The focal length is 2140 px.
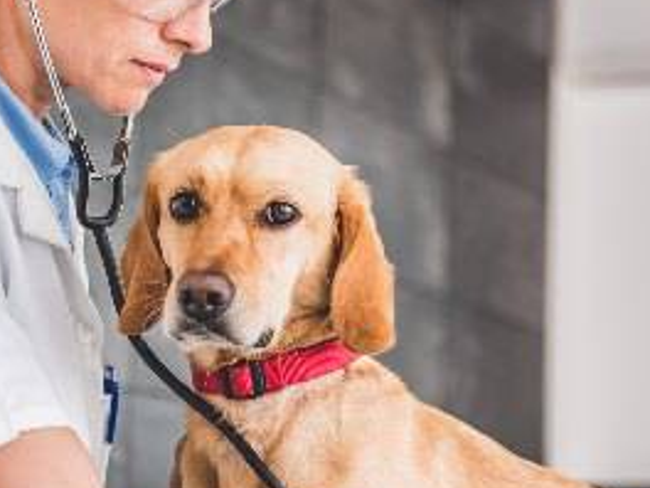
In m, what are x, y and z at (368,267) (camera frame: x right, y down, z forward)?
(0.03, 0.02, 1.57)

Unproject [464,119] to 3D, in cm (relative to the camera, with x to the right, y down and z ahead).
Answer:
(33, -29, 507)

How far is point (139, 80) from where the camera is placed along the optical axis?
4.76ft

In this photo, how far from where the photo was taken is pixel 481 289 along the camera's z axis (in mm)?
5103

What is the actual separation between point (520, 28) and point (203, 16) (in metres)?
4.06

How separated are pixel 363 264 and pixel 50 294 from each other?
0.30m

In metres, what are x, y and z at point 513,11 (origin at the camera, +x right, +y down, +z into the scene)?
(0.48, -0.59, 5.41)

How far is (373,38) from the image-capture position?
459cm

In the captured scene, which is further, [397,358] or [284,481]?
[397,358]

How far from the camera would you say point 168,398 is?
3824 millimetres

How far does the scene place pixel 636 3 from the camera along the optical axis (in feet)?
18.3

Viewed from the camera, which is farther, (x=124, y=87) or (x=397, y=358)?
(x=397, y=358)

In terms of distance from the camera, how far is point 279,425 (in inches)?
61.6

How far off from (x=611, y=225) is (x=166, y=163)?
4.14m

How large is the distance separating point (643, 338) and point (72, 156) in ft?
14.0

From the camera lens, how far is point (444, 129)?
4940 mm

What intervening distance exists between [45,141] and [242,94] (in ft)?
8.43

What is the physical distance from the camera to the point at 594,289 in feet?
18.6

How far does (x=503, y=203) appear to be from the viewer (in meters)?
5.28

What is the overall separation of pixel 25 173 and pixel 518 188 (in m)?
4.10
